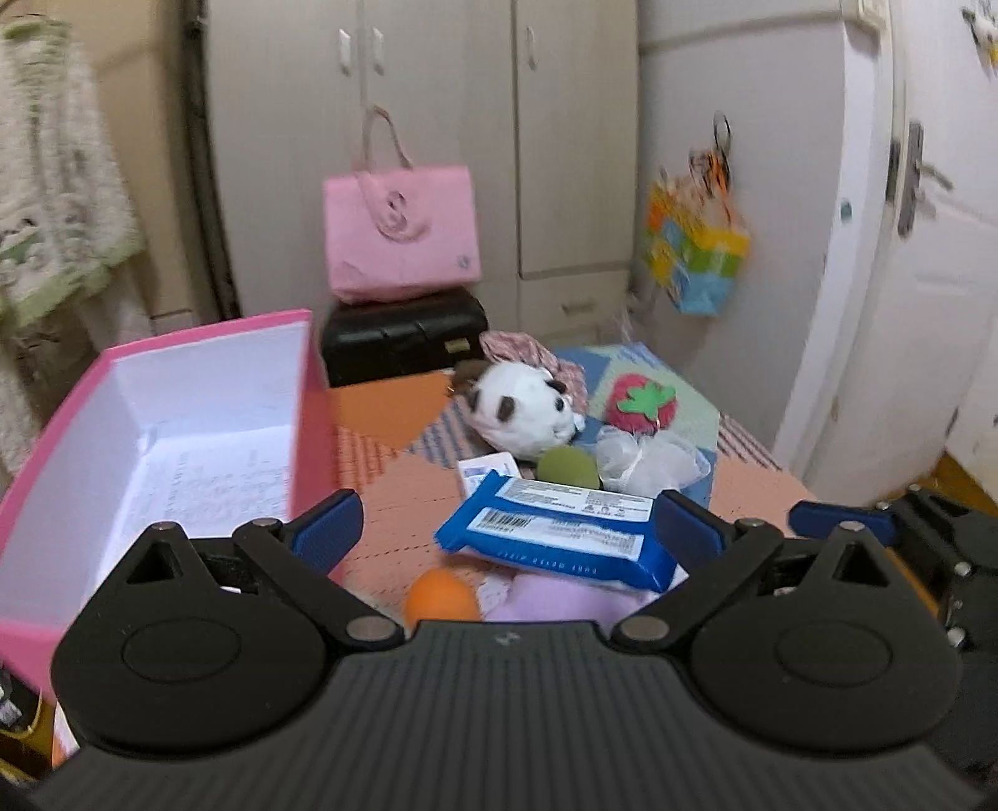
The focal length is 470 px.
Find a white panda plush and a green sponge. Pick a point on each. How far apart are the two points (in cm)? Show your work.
White panda plush: at (521, 409), depth ≈ 32.4 cm
Green sponge: at (559, 466), depth ≈ 31.3 cm
Difference in the image plane ≈ 4.6 cm
Depth difference = 32.4 - 31.3 = 1.1 cm
Total distance = sqrt(difference in the image plane^2 + depth difference^2) = sqrt(4.6^2 + 1.1^2) = 4.7 cm
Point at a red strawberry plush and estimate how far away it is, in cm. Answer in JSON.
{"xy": [635, 401], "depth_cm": 37.6}
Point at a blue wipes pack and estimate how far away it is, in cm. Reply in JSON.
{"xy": [518, 522], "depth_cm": 24.5}
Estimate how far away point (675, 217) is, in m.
0.890
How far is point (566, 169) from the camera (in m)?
1.090
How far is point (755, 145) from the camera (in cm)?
73.3
